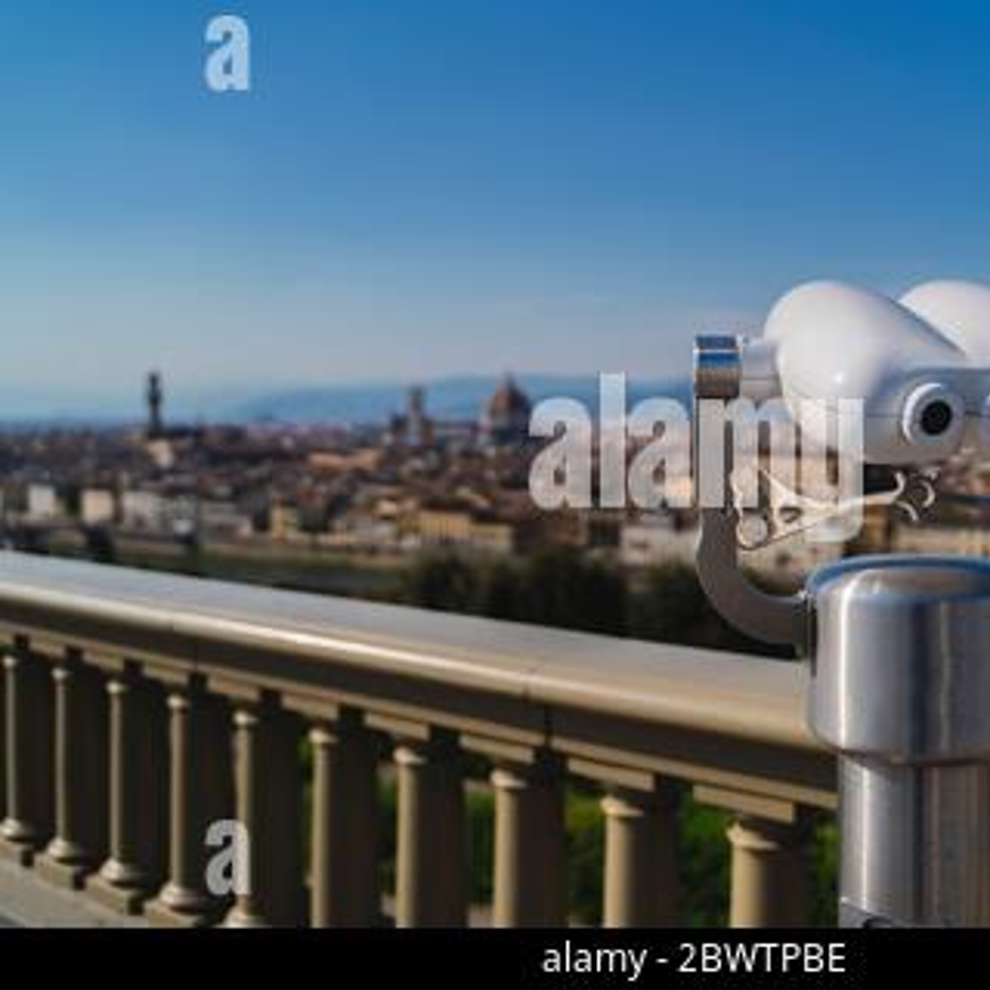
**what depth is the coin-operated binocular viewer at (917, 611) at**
1912 mm.

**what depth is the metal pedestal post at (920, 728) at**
1914 mm.

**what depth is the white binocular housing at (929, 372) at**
1932 mm.

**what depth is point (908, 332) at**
1961 mm.

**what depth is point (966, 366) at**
1949 mm.

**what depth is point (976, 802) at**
1957 mm.

